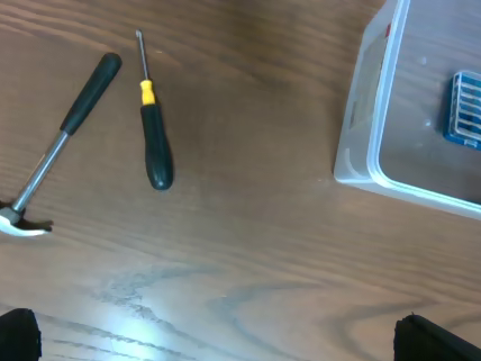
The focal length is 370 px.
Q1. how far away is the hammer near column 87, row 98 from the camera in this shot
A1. roughly 32.7 cm

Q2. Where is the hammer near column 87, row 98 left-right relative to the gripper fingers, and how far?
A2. left by 11.8 cm

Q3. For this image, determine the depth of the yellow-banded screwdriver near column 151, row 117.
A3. roughly 32.5 cm

